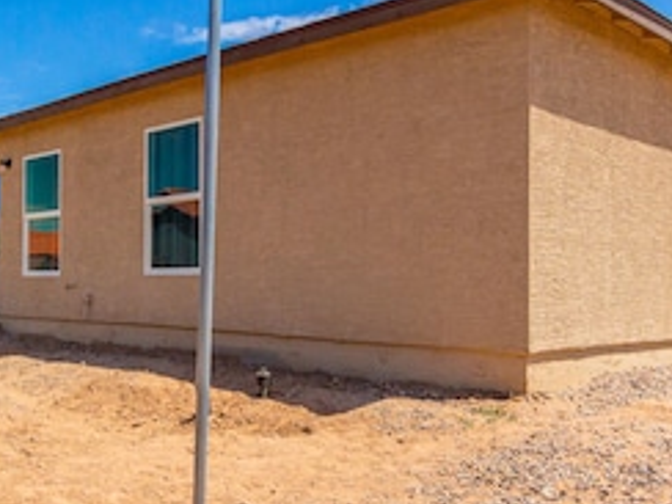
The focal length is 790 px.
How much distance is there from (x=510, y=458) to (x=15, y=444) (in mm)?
3434

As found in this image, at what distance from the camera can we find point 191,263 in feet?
28.6

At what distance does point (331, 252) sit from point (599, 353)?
8.40 ft

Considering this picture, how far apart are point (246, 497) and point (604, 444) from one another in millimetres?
2392

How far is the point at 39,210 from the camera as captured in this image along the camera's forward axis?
11.0 metres

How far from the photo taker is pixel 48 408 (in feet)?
21.6

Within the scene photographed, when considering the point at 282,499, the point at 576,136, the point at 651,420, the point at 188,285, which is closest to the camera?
the point at 282,499

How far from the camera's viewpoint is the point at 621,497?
4570 mm

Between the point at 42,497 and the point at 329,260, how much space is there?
12.9ft

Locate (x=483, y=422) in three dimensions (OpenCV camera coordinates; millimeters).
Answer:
(1020, 1241, 5931)

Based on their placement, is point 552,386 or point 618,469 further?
point 552,386

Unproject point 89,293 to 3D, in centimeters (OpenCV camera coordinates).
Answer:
(-326, 55, 1001)

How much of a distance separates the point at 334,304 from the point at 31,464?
3.43 metres

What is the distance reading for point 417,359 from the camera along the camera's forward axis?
717 centimetres

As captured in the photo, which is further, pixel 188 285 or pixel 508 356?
pixel 188 285

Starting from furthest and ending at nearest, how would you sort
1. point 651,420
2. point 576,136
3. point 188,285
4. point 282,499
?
point 188,285 → point 576,136 → point 651,420 → point 282,499

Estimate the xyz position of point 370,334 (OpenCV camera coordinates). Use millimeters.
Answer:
(271, 769, 7417)

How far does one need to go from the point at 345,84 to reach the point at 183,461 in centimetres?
408

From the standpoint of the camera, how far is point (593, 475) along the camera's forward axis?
191 inches

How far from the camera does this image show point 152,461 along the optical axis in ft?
17.0

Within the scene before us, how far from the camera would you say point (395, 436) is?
5.73 meters

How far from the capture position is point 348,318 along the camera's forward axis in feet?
24.8

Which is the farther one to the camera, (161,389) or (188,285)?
(188,285)
